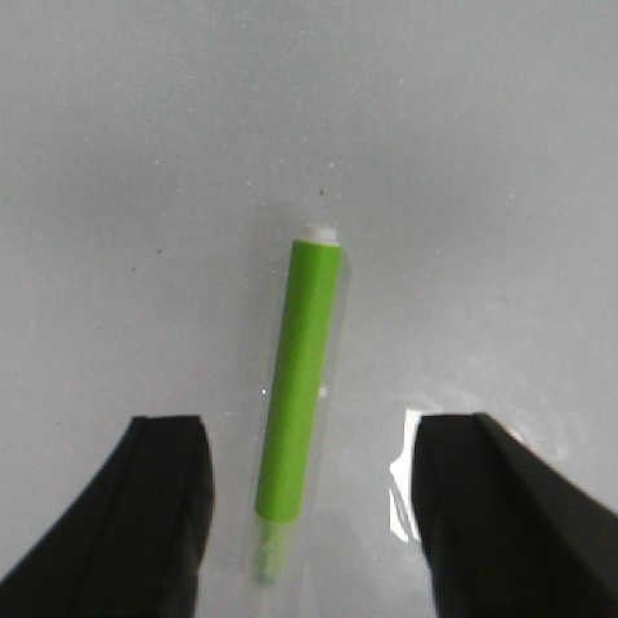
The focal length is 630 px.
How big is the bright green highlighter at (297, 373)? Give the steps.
True span ≈ 12.8 cm
Endpoints: (266, 583), (320, 226)
Span in the image = √((320 - 266)² + (583 - 226)²) = 361 px
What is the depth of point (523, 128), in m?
0.207
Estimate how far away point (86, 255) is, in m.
0.223
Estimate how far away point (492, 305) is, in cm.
21.2
